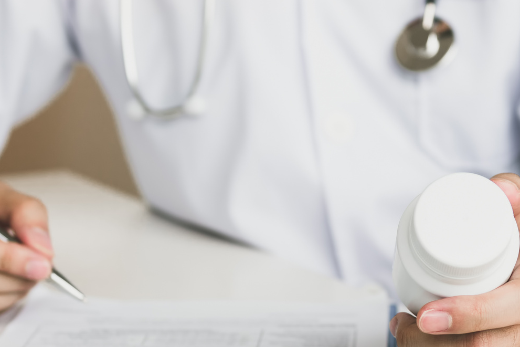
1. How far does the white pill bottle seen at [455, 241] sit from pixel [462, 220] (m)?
Estimated: 0.009m.
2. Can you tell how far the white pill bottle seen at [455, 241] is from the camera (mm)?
Roughly 506mm from the viewpoint.
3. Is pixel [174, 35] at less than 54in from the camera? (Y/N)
Y
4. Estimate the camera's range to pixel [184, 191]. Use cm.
It's roughly 91.1cm from the lens.
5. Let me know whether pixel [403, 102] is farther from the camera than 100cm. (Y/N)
N
